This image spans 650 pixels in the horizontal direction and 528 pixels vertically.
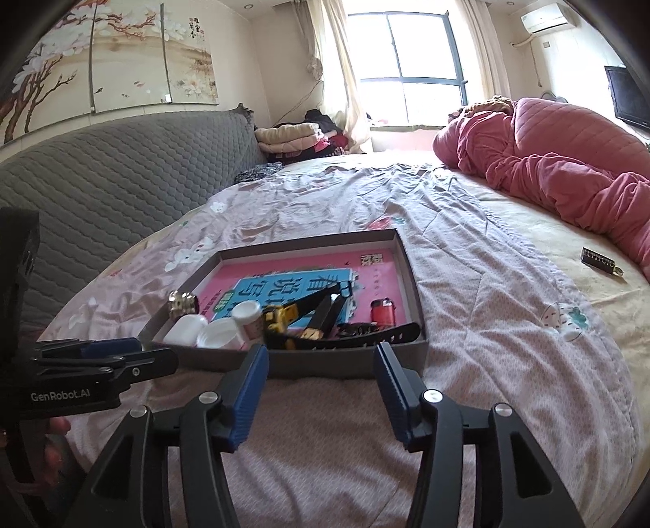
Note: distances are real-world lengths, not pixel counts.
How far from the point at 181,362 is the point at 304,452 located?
16.1 centimetres

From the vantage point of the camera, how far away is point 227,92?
5.246 ft

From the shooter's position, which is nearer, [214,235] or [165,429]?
[165,429]

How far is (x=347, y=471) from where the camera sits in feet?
0.42

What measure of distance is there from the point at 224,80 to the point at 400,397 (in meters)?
2.50

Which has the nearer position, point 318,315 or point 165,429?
point 165,429

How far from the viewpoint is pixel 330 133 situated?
7.078 ft

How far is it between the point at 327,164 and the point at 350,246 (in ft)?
4.04

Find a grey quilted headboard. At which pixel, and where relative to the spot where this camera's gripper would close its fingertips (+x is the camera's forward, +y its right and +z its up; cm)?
(121, 171), offset (52.3, -77.6, 47.4)

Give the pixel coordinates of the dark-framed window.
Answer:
[410, 77]

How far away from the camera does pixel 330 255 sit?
1.236 ft

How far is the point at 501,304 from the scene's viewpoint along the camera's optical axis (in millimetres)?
219

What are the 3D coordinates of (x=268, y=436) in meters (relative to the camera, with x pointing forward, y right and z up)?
(0.162, -0.041, -0.115)

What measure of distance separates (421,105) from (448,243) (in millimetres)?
3470

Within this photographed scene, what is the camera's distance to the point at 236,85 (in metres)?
1.70

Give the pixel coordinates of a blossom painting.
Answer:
(109,61)

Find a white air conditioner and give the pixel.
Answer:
(546, 18)

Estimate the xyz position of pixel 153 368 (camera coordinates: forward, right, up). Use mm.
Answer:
(126, -107, -53)

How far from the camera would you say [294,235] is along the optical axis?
1.604 feet

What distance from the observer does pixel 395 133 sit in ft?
7.86

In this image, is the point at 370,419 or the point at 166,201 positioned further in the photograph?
the point at 166,201
